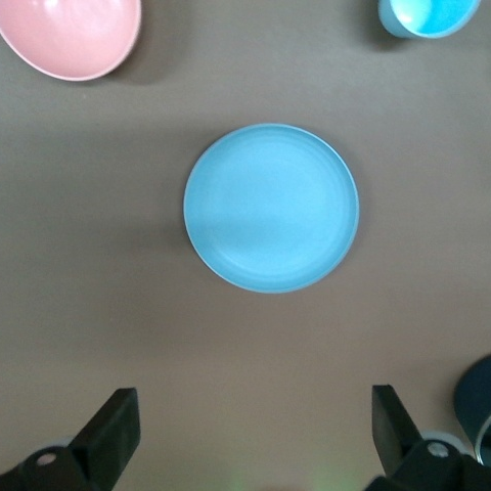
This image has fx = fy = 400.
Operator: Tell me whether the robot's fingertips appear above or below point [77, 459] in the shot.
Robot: above
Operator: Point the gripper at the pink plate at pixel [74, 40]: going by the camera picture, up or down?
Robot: up
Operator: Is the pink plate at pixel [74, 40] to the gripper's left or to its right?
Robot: left
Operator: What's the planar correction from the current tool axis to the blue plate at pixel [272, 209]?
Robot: 0.2 cm to the right; 6.8 cm up
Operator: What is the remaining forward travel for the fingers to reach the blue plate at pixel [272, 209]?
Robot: approx. 32.2 cm
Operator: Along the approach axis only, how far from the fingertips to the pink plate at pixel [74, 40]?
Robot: approx. 26.8 cm
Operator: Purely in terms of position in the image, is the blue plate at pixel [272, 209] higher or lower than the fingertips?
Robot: higher
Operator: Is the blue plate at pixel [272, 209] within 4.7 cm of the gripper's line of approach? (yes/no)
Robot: no
